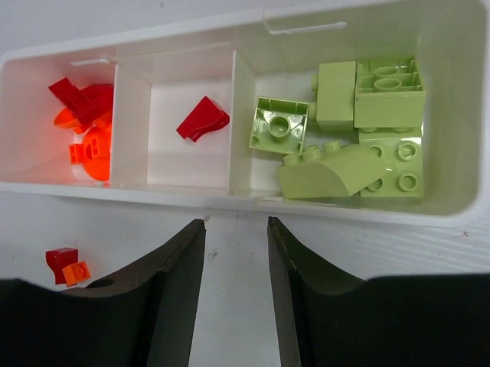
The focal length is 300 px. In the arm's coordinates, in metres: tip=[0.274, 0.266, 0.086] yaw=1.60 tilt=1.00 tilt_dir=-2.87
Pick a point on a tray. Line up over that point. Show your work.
Tray: pixel (191, 195)
Going straight down, the gripper lands at: (270, 220)
Error right in the image ≈ -0.024 m
Error up in the image ≈ 0.015 m
Image right, in the arm's axes = (cos(yaw), sin(yaw)) = (cos(1.60), sin(1.60)) = (-0.029, 1.000)
Image up, in the arm's axes = (-sin(yaw), cos(yaw)) = (-1.000, -0.029)
Move = error right × image right + error up × image up = -0.024 × (-0.029, 1.000) + 0.015 × (-1.000, -0.029) = (-0.014, -0.024) m
Target = tip + move = (0.274, 0.266) + (-0.014, -0.024) = (0.260, 0.242) m
Length of the move = √((-0.014)² + (-0.024)²) = 0.028 m
Lined up before the move (within 0.02 m)? 0.028 ≥ 0.02, so no
